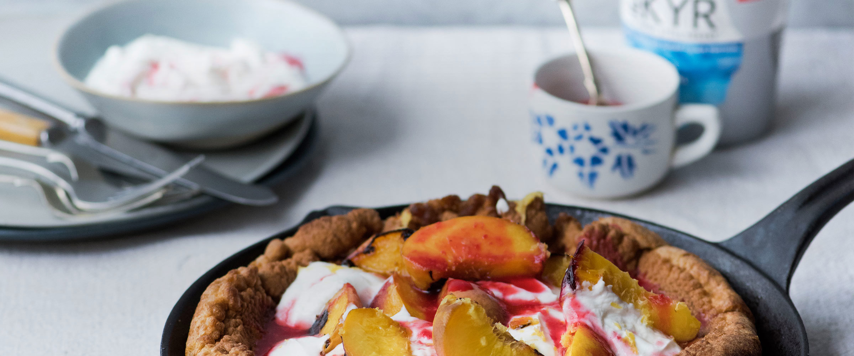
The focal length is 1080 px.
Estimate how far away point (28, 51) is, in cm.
77.6
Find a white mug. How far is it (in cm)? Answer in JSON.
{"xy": [617, 127], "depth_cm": 59.3}
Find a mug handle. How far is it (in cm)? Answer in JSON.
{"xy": [705, 138], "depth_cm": 62.9}
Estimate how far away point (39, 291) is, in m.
0.563
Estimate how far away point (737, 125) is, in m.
0.666
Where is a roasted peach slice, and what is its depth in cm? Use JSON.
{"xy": [472, 250], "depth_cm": 46.2}
